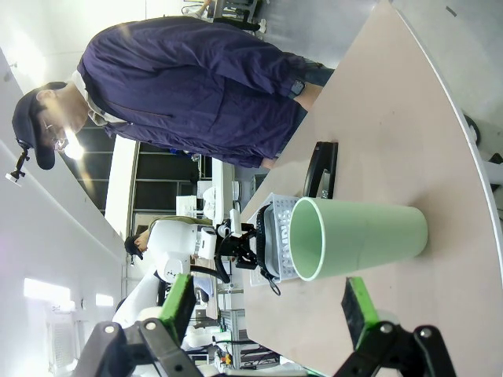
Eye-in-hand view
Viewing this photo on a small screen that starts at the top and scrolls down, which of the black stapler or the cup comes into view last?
the cup
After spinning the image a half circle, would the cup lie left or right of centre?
left
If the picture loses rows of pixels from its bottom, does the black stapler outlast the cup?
yes
